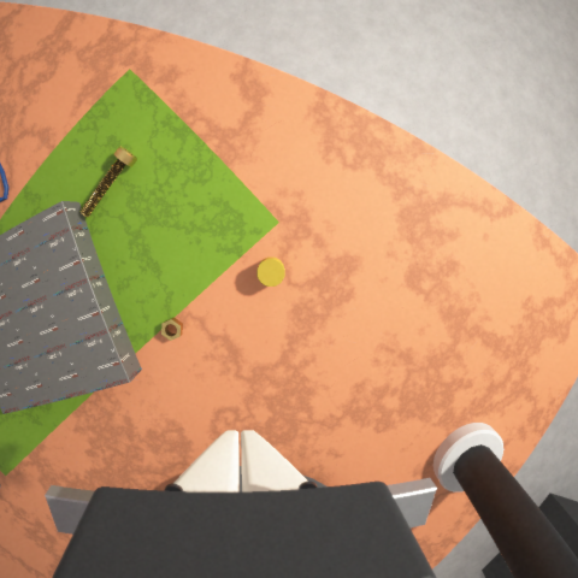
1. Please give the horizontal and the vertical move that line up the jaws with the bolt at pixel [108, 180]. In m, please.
0.124m left, 0.125m up.
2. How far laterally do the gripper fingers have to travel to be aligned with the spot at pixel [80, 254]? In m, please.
0.149m left.
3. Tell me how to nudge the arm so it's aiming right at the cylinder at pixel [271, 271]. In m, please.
0.030m right, 0.038m up.
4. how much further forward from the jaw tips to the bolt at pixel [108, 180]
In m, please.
0.232m.
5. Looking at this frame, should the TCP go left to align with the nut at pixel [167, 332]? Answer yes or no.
Yes.
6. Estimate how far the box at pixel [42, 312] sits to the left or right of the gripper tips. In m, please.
0.198m left.
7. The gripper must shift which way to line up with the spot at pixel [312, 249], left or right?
Right.
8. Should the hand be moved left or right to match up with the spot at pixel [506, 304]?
Right.
